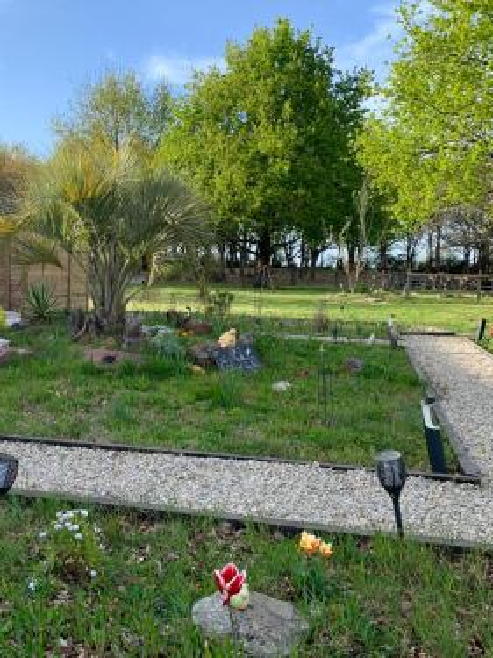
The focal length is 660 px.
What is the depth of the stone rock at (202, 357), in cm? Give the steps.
Opposite edges: (187, 353), (214, 353)
True size ~ 30.1 cm
Size in the image = 214 - 187 = 27 px
Depth = focal length * true size / size in the image = 660 * 30.1 / 27 = 735.8 cm
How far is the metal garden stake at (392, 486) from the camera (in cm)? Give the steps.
Opposite edges: (398, 451), (398, 536)
True size ~ 33.4 cm
Size in the image = 536 - 451 = 85 px
Depth = focal length * true size / size in the image = 660 * 33.4 / 85 = 259.3 cm
